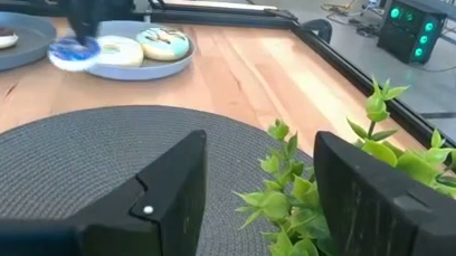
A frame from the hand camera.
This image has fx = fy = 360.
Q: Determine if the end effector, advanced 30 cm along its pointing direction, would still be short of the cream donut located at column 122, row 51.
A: yes
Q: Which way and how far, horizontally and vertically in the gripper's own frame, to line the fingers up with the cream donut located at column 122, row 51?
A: The in-plane displacement from the gripper axis to the cream donut located at column 122, row 51 amounts to 150 mm to the left and 61 mm down.
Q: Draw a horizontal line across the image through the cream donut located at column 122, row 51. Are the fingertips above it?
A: No.
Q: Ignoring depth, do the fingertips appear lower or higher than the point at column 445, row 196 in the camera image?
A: The fingertips are higher in the camera image.
